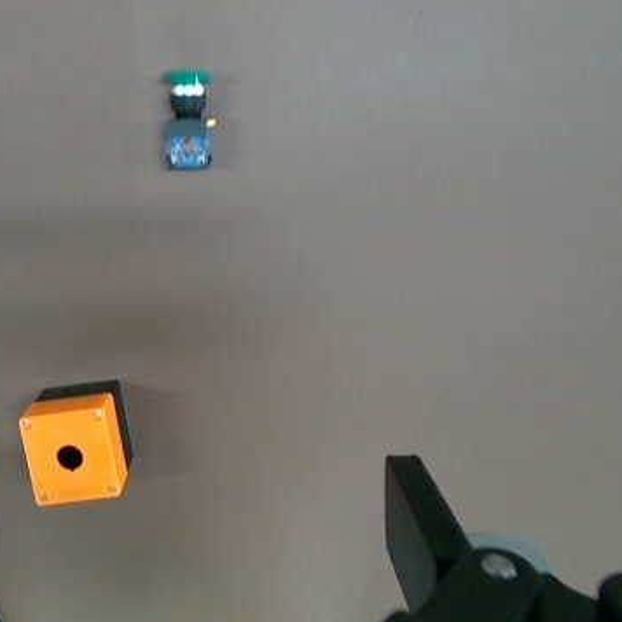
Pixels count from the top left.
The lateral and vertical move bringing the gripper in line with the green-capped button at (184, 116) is 2.4 cm left and 10.1 cm up.
